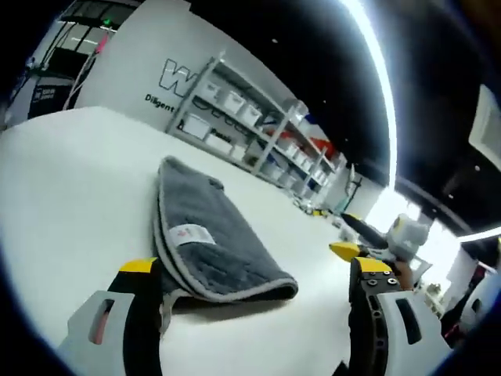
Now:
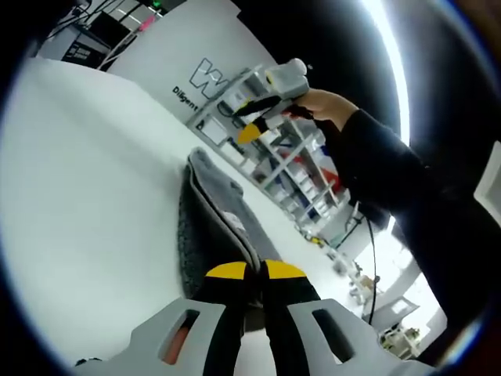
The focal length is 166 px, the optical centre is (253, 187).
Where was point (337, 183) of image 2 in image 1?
[330, 149]
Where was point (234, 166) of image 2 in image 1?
[222, 157]
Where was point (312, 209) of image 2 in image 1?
[311, 180]
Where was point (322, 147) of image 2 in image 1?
[306, 117]
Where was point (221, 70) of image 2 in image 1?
[188, 66]
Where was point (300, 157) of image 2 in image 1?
[287, 131]
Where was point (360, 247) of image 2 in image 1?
[366, 208]
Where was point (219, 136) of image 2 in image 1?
[202, 130]
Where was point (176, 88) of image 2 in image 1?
[148, 95]
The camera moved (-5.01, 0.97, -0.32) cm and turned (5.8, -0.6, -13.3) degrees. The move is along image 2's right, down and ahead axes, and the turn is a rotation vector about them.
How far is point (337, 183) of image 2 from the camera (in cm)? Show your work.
Same point in image 1: (330, 149)
Lens distortion: too large to triangulate
Depth ≈ 478.5 cm
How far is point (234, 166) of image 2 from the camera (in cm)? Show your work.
Same point in image 1: (222, 157)
Lens distortion: small
With the camera's turn undone = (222, 157) rotated by (-5.8, 0.6, 13.3) degrees = (230, 168)
Parallax in x = 230 - 234 = -4 px, too small to triangulate
Depth ≈ 267.9 cm
